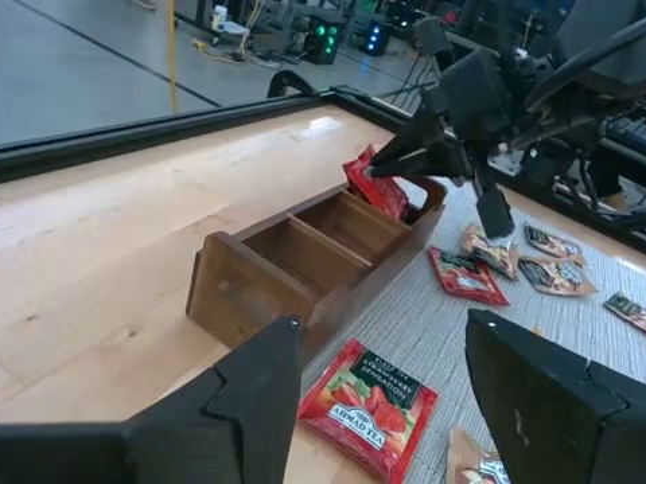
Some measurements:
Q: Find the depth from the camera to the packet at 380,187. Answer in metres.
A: 0.370 m
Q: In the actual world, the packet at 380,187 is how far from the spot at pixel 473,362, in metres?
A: 0.283 m
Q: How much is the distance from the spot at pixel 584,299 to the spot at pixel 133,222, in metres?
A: 0.443 m
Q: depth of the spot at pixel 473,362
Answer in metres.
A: 0.097 m
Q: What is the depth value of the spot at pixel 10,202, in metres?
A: 0.307 m
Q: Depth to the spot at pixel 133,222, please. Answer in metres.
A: 0.331 m
